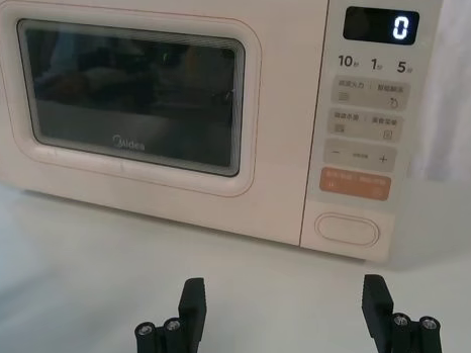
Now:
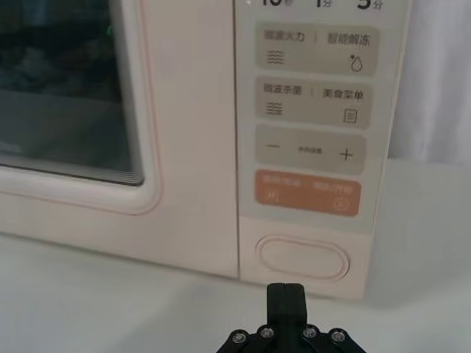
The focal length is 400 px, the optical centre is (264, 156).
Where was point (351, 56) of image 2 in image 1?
[391, 98]
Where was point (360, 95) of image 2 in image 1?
[395, 122]
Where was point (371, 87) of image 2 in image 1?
[402, 118]
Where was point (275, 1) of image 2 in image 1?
[347, 64]
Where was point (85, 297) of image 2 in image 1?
[189, 255]
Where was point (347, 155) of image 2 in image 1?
[383, 159]
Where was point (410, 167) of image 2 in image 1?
[413, 182]
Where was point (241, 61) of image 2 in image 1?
[321, 97]
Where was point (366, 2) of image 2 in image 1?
[402, 68]
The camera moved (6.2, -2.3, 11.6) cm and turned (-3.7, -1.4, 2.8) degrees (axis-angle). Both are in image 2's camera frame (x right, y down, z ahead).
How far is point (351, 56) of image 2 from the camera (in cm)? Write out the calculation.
Match in image 1: (391, 98)
Lens distortion: small
Without the rotation = (391, 98) rotated by (3.7, 1.4, -2.8) degrees = (400, 64)
Disparity in x = 400 - 351 = 49 px
Pixels from centre = 400 - 264 = 136 px
Depth = (focal length * move right - pixels from centre * move ahead) / disparity = (400 * 6.2 - 136 * 11.6) / 49 = (2480 - 1577.6) / 49 = 902.4 / 49 = 18.4 cm
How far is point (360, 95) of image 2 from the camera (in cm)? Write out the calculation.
Match in image 1: (395, 122)
Lens distortion: small
Without the rotation = (395, 122) rotated by (3.7, 1.4, -2.8) degrees = (405, 89)
Disparity in x = 405 - 360 = 45 px
Pixels from centre = 405 - 264 = 141 px
Depth = (focal length * move right - pixels from centre * move ahead) / disparity = (400 * 6.2 - 141 * 11.6) / 45 = (2480 - 1635.6) / 45 = 844.4 / 45 = 18.8 cm
